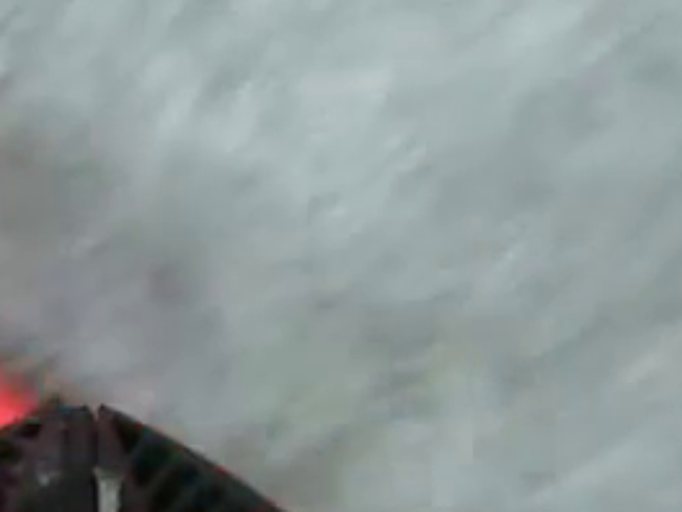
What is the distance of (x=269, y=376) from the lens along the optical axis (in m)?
0.169

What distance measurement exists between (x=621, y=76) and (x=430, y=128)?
0.026 m

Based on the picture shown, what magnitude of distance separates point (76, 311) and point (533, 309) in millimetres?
65

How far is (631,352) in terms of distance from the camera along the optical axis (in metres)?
0.177

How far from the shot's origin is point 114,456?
0.122 meters

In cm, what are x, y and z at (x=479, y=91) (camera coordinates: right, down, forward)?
(1.8, -2.2, 16.0)

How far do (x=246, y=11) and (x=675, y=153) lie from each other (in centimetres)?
6.2

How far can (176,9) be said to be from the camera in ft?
0.486

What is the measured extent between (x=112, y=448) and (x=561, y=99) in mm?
78

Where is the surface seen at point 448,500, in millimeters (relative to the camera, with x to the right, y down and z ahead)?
(16, 37, 180)

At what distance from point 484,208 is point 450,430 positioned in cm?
3.4

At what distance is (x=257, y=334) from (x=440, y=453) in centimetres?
3.4

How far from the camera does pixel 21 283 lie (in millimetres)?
158

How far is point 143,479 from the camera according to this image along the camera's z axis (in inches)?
4.83

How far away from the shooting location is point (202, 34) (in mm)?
150

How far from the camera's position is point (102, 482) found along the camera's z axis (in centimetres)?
12.1

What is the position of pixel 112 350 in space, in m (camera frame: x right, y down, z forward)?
(-0.032, 0.013, 0.164)

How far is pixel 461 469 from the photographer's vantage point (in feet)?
0.587
